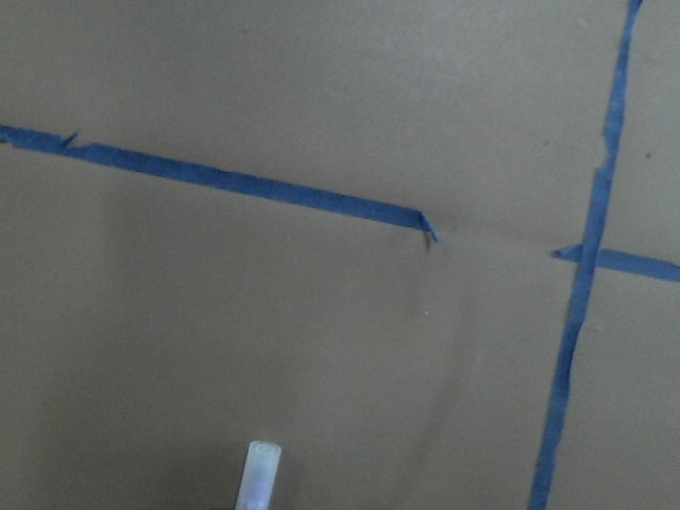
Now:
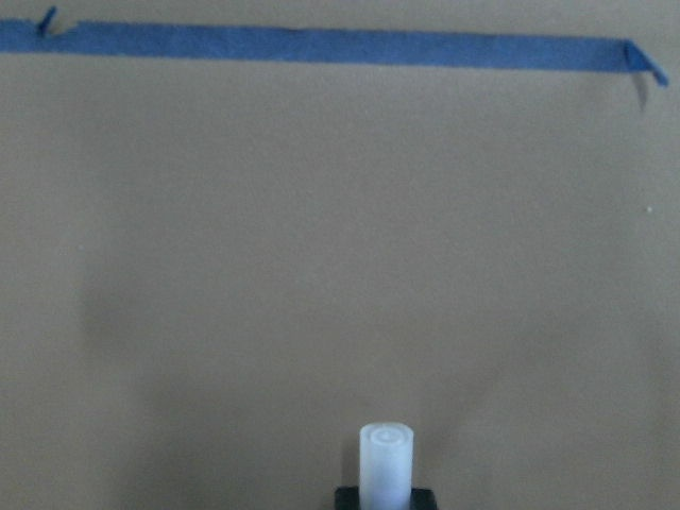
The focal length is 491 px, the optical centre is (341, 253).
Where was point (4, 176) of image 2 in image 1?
[19, 229]
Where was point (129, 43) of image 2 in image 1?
[120, 160]
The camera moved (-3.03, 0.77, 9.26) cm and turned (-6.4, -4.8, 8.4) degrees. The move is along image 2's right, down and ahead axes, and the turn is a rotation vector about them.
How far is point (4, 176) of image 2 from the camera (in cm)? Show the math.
Same point in image 1: (19, 229)
Lens distortion: small
Corrected for the turn = (19, 229) rotated by (6.4, 4.8, -8.4) degrees = (69, 219)
Parallax in x = 69 − 4 = 65 px
Pixels from centre = 69 − 341 = -272 px
Depth = (focal length × move right − pixels from centre × move ahead) ÷ parallax = (491 × (-3.03) − (-272) × 9.26) ÷ 65 = (-1487.73 − (-2518.72)) ÷ 65 = 1030.99 ÷ 65 = 15.9 cm
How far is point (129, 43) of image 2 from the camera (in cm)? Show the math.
Same point in image 1: (120, 160)
Lens distortion: small
Corrected for the turn = (120, 160) rotated by (6.4, 4.8, -8.4) degrees = (148, 137)
Parallax in y = 137 − 43 = 94 px
Pixels from centre = 137 − 253 = -116 px
Depth = (focal length × move down − pixels from centre × move ahead) ÷ parallax = (491 × 0.77 − (-116) × 9.26) ÷ 94 = (378.07 − (-1074.16)) ÷ 94 = 1452.23 ÷ 94 = 15.4 cm
